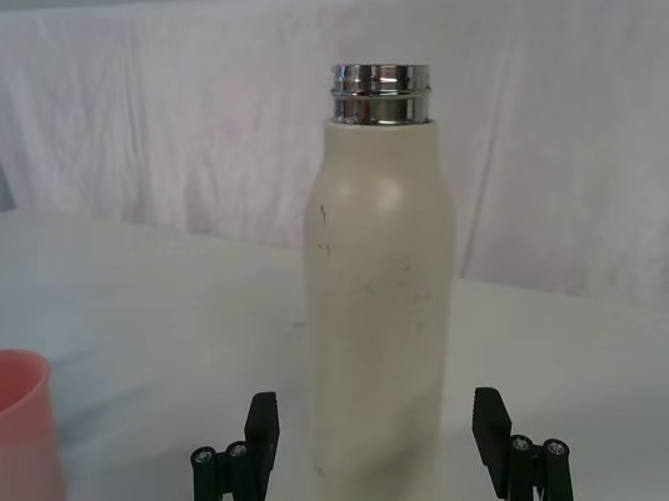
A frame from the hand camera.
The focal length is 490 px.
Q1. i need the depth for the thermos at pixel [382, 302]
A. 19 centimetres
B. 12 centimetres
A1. A

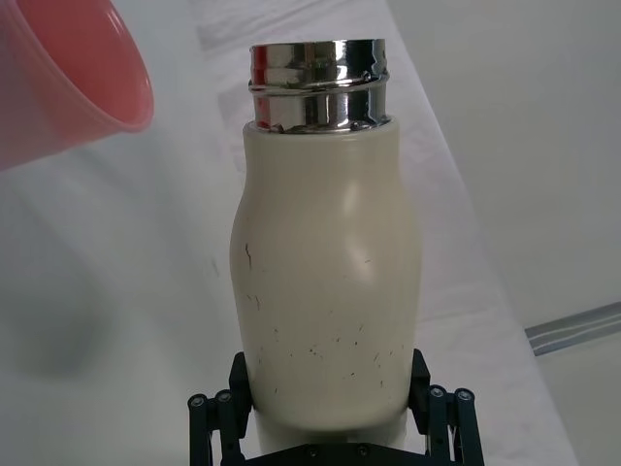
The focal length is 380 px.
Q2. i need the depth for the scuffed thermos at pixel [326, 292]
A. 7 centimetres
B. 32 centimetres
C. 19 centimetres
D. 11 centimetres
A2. D

